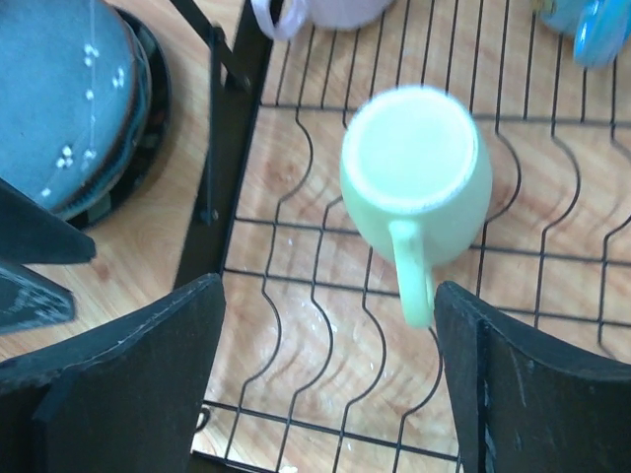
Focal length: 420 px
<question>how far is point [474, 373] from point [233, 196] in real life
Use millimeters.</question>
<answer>232 mm</answer>
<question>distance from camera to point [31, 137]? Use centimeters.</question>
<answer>Approximately 35 cm.</answer>
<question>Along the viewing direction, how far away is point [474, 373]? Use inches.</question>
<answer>Approximately 4 in.</answer>
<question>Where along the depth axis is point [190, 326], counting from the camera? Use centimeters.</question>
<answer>12 cm.</answer>
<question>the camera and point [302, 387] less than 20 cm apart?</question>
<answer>No.</answer>
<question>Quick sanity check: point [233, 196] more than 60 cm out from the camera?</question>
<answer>No.</answer>
